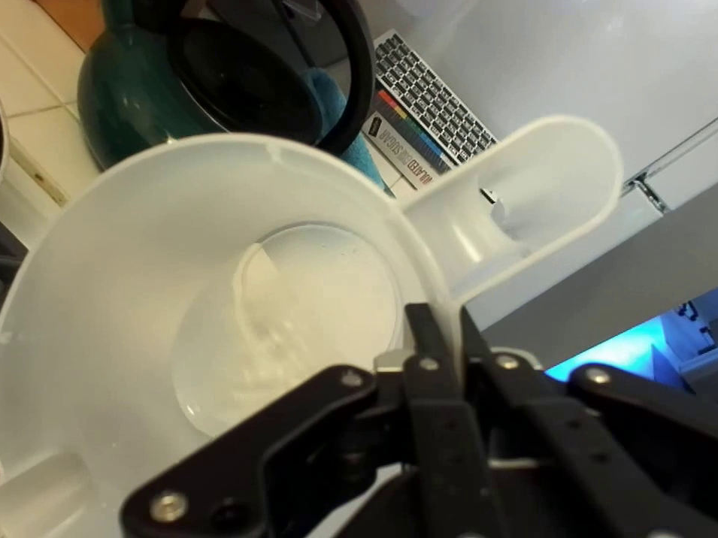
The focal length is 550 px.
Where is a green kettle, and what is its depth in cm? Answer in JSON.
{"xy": [180, 78], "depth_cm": 39.3}
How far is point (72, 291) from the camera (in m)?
0.181
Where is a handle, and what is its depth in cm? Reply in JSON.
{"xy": [550, 172], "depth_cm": 15.1}
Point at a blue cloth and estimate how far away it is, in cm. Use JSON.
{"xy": [330, 99], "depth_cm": 52.0}
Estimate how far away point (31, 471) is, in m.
0.170
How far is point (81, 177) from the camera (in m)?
0.413
